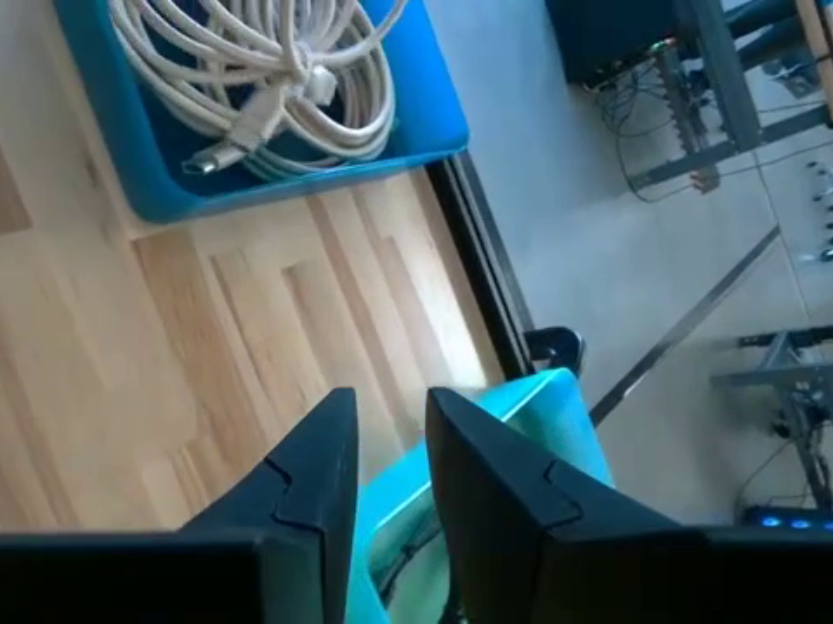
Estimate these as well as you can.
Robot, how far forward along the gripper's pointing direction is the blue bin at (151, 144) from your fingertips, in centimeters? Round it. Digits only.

18

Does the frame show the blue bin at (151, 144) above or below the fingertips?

above

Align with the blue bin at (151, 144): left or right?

left

